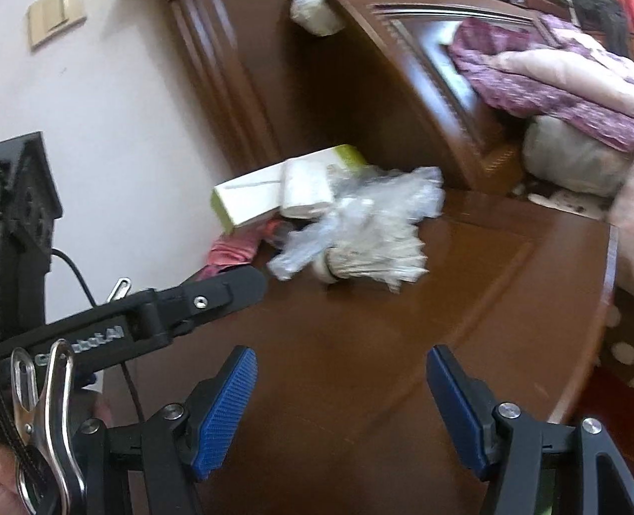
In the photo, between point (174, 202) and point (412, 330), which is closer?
point (412, 330)

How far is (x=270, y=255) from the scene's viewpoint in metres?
0.347

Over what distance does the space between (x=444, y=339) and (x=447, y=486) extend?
0.293 feet

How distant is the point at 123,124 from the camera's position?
30.6cm

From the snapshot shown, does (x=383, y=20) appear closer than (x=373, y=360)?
No

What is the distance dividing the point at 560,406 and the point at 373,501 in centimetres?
10.2

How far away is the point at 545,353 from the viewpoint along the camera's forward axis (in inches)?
5.02

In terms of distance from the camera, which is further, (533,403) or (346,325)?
(346,325)

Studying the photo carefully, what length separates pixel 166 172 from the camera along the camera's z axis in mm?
356

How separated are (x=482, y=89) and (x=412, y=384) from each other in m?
0.392

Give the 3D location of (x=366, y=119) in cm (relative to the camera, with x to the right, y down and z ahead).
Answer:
(6.3, -18.7, 38.2)

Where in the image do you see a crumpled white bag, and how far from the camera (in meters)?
(315, 13), 0.309 meters

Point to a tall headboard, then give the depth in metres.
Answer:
(423, 84), 0.305 metres

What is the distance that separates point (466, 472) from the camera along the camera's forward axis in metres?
0.101

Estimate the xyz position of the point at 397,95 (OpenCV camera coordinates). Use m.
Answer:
(0.091, -0.190, 0.316)

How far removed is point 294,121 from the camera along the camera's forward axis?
39.6 cm

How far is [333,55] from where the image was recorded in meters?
0.350

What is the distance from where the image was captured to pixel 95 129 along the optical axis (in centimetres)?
28.6

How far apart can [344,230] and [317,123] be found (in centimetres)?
22.1
